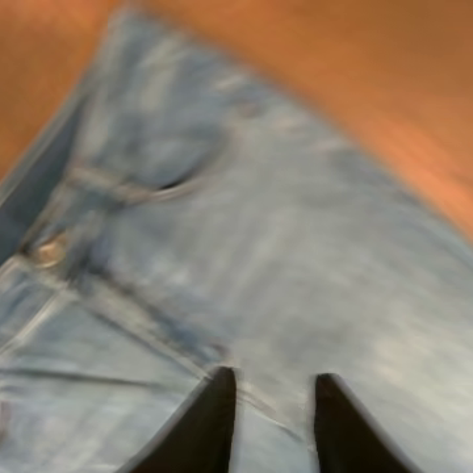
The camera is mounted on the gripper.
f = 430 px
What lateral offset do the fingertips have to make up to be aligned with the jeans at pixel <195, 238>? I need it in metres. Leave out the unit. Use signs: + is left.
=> 0.064
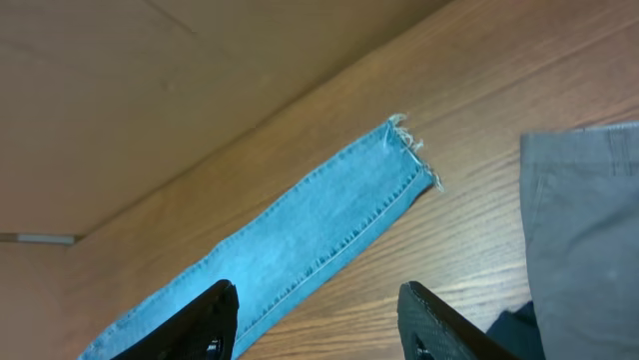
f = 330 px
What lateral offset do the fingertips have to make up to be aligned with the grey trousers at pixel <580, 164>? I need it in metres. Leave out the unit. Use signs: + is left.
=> -0.274
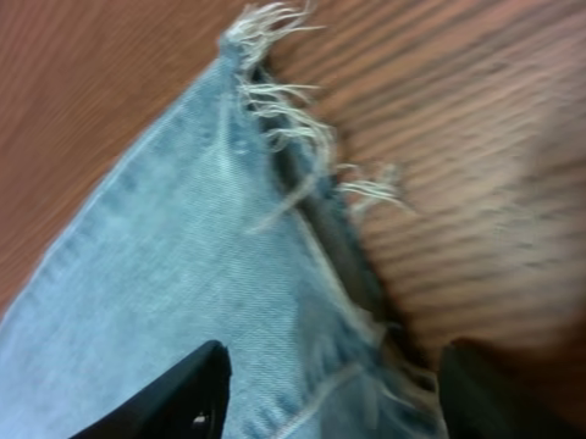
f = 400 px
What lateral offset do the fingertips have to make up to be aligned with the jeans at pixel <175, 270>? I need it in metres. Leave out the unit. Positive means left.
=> 0.061
